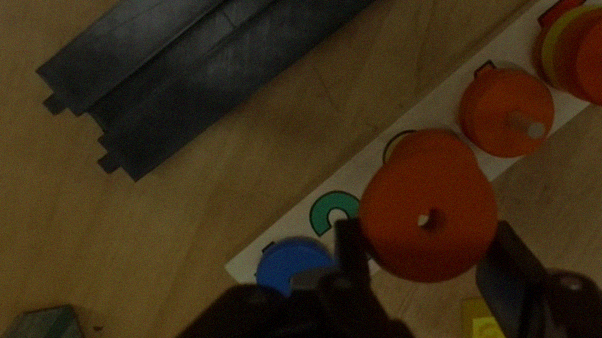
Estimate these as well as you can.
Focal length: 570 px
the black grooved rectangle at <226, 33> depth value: 24.6 centimetres
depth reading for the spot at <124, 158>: 25.5 centimetres
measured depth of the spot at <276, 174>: 27.3 centimetres
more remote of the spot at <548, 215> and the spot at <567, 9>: The spot at <548, 215>
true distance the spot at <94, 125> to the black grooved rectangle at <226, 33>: 7.6 centimetres
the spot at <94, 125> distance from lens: 26.4 centimetres
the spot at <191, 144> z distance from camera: 26.8 centimetres
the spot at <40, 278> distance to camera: 28.6 centimetres
